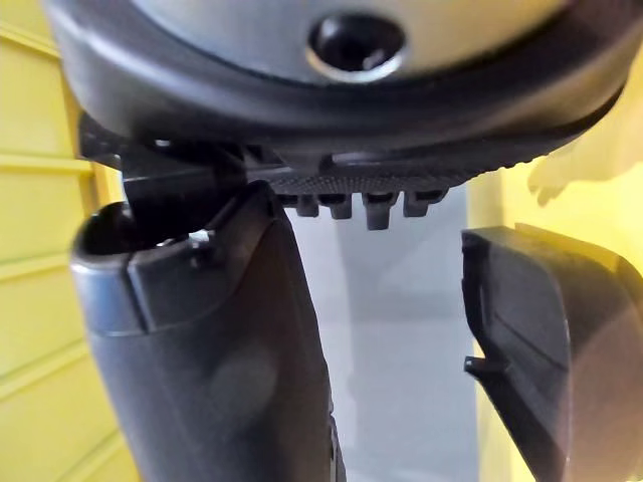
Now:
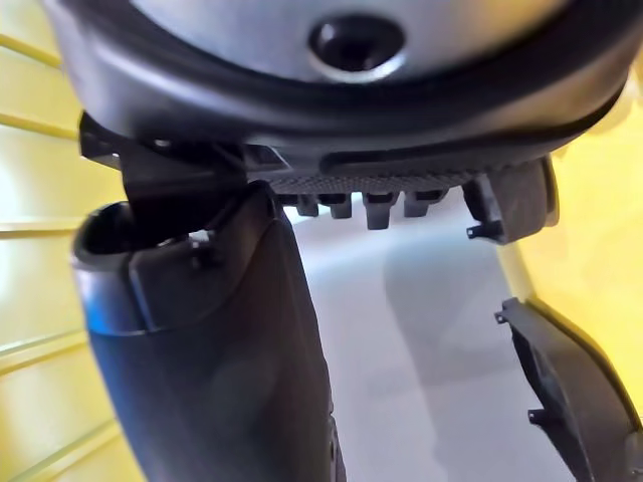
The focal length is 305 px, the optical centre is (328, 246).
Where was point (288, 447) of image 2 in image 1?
on the gripper
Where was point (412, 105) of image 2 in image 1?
on the gripper
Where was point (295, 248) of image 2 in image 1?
on the gripper
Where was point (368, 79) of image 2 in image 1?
moved
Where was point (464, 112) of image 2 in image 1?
on the gripper
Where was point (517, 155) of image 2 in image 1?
on the gripper
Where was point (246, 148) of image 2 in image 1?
on the gripper
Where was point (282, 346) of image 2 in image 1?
on the gripper
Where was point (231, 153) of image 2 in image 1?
on the gripper
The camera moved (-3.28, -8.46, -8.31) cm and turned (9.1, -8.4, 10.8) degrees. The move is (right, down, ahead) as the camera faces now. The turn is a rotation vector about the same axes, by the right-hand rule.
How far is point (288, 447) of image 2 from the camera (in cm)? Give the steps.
Match in image 1: it moves with the camera, so can't triangulate
Depth ~ 6.8 cm
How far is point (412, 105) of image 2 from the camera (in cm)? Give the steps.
Match in image 1: it moves with the camera, so can't triangulate
Depth ~ 5.3 cm
